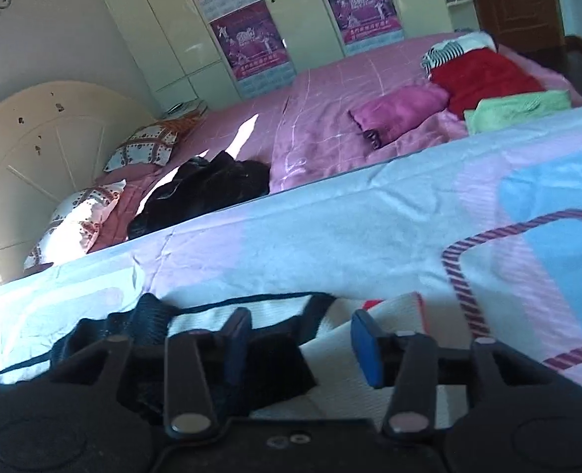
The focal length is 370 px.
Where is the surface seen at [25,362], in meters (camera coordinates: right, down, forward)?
(-0.282, 0.133, 0.302)

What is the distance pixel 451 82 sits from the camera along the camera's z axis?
0.901 meters

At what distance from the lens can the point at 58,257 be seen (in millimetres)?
1029

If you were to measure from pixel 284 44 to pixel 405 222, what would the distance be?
2.196 meters

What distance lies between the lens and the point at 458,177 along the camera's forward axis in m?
0.256

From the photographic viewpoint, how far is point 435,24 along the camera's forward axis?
1.920m

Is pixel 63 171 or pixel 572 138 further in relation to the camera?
pixel 63 171

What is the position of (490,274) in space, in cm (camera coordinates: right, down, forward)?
(11.0, 2.1, 18.4)

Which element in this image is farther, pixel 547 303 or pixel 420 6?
pixel 420 6

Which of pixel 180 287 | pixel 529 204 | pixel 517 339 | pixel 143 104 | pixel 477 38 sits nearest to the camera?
pixel 517 339

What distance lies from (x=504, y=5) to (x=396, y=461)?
3162mm

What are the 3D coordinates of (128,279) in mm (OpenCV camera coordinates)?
(-157, 42, 333)

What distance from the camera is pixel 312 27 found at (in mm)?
2016

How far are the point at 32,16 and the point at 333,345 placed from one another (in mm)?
2170

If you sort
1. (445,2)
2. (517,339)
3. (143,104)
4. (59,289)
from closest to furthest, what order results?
(517,339) < (59,289) < (445,2) < (143,104)

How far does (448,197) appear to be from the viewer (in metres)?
0.245

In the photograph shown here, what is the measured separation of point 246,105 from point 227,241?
5.324ft

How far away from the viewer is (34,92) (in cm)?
130.3

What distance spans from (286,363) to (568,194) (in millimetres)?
209

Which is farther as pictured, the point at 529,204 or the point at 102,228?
the point at 102,228

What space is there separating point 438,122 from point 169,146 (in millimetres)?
1205

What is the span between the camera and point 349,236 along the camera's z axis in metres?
0.257

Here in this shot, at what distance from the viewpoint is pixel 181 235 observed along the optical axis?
0.358 meters
